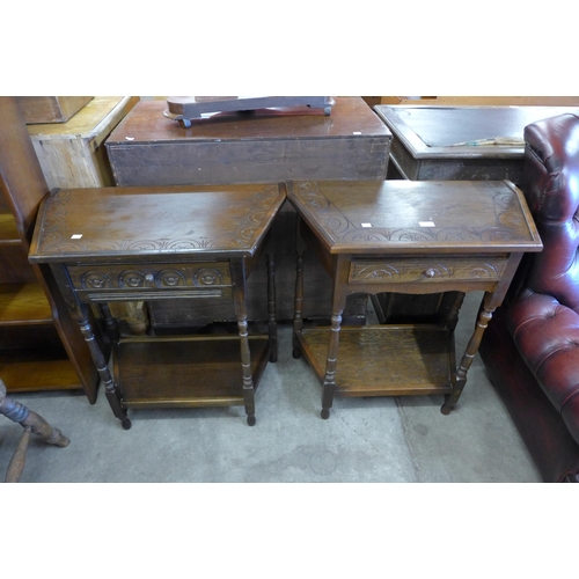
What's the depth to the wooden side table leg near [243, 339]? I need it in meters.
1.62 m.
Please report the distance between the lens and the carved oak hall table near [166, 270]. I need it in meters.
1.43 m.
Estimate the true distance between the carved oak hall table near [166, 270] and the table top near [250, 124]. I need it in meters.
0.68 m.
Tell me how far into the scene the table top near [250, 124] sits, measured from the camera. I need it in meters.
1.79 m.
